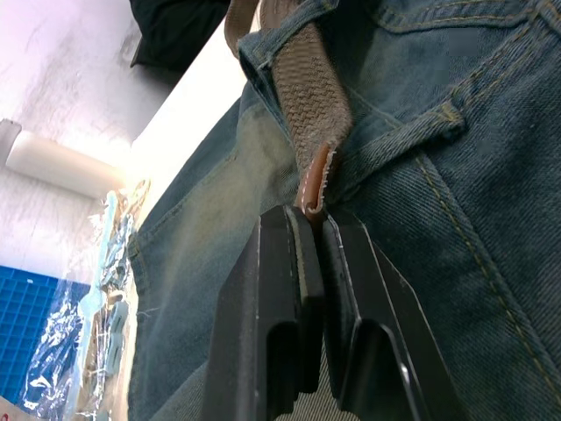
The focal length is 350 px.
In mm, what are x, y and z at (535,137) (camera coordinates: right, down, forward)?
(65, -18, 86)

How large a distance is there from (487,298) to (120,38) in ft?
3.184

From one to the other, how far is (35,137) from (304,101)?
55.7 centimetres

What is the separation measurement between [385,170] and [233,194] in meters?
0.130

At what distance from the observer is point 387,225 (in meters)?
0.101

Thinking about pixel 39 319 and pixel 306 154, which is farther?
pixel 39 319

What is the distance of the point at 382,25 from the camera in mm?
156

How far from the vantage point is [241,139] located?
0.763 feet

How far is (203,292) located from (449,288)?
0.149 m

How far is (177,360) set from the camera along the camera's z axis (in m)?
0.205

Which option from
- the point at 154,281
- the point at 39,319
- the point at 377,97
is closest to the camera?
the point at 377,97

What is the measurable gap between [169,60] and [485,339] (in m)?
0.854

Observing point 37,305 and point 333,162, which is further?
point 37,305

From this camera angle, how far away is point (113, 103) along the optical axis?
0.754m

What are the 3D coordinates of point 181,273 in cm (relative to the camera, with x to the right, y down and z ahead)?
(-6.6, 4.3, 23.5)

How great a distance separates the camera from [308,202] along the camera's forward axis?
0.083m

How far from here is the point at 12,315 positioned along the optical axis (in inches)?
15.90

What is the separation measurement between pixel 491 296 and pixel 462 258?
0.036 feet

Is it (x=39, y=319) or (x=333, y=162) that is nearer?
(x=333, y=162)

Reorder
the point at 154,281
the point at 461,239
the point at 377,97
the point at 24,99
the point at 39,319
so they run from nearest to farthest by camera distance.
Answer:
the point at 461,239 → the point at 377,97 → the point at 154,281 → the point at 39,319 → the point at 24,99

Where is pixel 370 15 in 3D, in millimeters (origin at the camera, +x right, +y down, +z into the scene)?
(43, -91, 161)

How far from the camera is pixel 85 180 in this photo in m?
0.587

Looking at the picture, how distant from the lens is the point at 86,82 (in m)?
0.733
